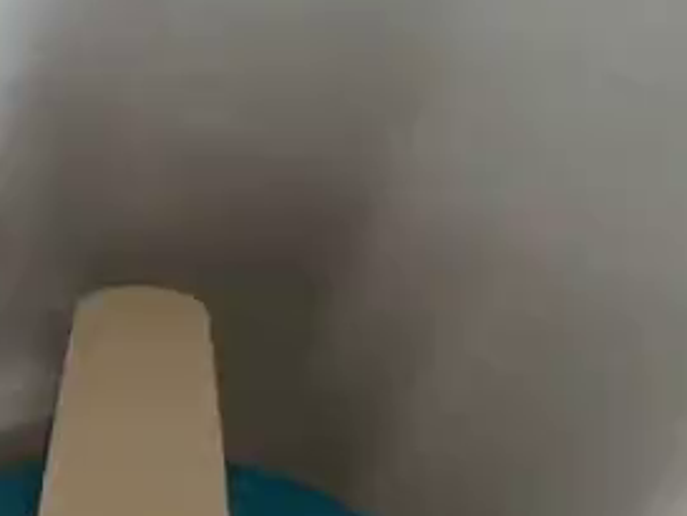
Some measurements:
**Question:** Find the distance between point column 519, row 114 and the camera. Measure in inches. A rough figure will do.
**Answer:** about 10 in

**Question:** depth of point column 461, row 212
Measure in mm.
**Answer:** about 253 mm

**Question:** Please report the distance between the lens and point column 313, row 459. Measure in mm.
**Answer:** about 281 mm

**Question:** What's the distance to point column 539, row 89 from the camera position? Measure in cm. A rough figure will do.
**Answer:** about 24 cm

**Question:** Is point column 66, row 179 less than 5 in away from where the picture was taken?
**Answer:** no

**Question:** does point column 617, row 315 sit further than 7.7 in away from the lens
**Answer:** yes

